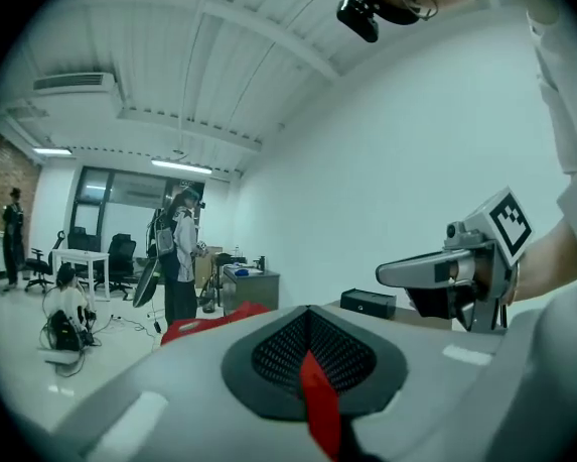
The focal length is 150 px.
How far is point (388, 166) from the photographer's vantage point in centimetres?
77.9

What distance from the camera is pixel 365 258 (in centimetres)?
86.9

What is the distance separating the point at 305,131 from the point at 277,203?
0.899 metres

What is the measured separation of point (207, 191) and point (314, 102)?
128.06 inches

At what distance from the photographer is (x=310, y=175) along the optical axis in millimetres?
1390

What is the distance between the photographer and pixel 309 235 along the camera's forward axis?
1.324 metres

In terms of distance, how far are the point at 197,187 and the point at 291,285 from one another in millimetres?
3628

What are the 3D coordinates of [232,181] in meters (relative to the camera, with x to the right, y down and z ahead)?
(-1.441, -1.266, 3.690)

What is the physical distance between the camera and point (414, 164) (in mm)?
646

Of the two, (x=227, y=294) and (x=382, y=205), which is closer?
(x=382, y=205)

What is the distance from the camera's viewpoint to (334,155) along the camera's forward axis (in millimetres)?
1149

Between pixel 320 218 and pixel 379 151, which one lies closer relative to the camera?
pixel 379 151

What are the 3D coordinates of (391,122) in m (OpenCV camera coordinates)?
(0.661, -0.727, 0.750)

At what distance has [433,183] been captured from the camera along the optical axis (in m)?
0.563

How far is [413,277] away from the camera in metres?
0.121

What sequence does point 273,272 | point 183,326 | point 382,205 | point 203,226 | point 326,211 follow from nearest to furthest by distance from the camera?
1. point 183,326
2. point 382,205
3. point 326,211
4. point 273,272
5. point 203,226

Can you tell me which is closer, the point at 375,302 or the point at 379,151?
the point at 375,302

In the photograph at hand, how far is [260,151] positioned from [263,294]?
2397mm

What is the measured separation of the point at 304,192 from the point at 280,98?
1.423m

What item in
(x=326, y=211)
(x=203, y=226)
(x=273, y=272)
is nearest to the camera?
(x=326, y=211)

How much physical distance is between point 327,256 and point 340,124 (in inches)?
44.50

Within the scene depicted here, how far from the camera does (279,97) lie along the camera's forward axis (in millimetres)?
1635

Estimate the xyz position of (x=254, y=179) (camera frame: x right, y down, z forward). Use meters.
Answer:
(-0.632, -0.948, 2.690)
